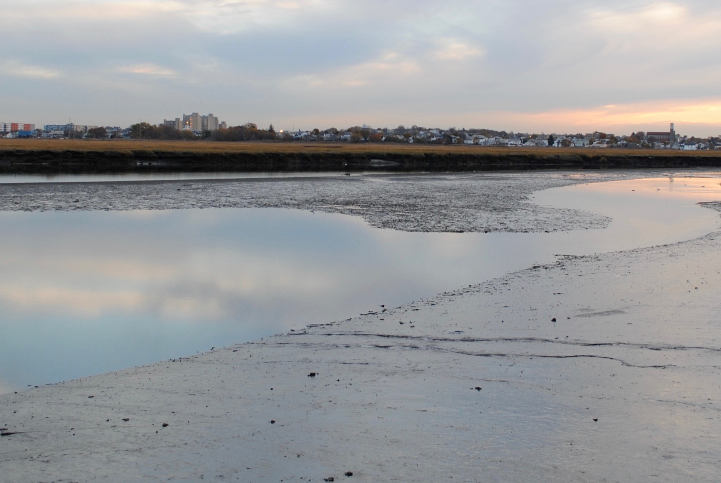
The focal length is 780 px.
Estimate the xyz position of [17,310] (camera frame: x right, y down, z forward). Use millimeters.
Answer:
(-5612, 1058, 13378)

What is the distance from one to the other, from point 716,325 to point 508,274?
17.4 feet

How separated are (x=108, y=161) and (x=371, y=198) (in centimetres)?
4388

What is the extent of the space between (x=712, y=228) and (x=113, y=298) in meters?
18.1

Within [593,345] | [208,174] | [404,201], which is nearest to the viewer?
[593,345]

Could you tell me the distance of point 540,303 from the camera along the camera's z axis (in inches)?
501

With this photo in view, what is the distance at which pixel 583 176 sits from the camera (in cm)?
6428

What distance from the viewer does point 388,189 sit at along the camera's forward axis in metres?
43.3

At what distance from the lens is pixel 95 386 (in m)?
9.07

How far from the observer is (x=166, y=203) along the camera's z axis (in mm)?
33246

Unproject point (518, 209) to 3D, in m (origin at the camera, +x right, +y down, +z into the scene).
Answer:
(6.42, -1.33, 31.02)

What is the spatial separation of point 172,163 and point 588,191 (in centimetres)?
4397

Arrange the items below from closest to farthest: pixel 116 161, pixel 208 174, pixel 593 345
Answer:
pixel 593 345
pixel 208 174
pixel 116 161

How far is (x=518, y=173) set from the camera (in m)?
69.8

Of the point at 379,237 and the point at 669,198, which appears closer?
the point at 379,237

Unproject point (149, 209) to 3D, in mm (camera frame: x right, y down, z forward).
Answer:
(-8027, -1320, 30419)

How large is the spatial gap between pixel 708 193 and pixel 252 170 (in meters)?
38.5

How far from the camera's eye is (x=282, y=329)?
11.9m

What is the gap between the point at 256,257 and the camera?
1879 cm

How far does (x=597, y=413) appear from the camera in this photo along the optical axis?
7475mm

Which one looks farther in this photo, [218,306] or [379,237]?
[379,237]

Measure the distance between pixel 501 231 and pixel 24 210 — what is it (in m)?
17.7

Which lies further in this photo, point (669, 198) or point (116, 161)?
point (116, 161)
